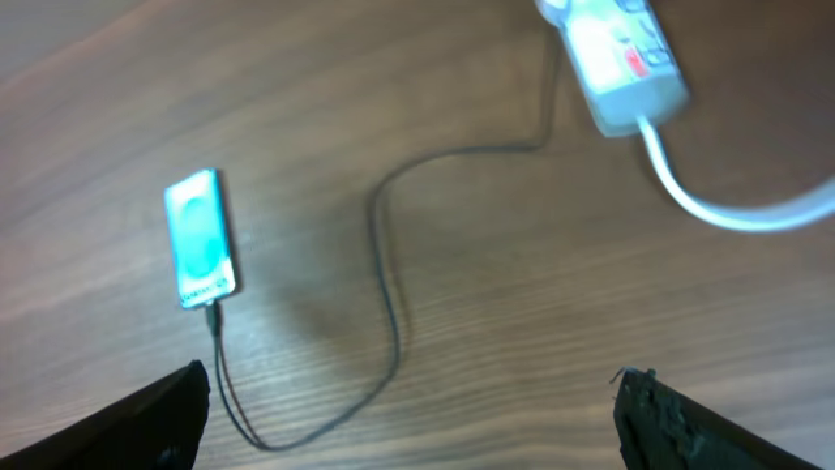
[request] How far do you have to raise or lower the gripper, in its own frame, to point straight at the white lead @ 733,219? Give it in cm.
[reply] Down 5.0 cm
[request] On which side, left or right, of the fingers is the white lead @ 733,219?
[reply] Right
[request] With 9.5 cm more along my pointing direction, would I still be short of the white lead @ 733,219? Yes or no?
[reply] Yes
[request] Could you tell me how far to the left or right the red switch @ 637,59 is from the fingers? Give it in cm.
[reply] Right 17.8 cm
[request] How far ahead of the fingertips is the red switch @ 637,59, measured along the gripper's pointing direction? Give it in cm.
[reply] Approximately 29.5 cm
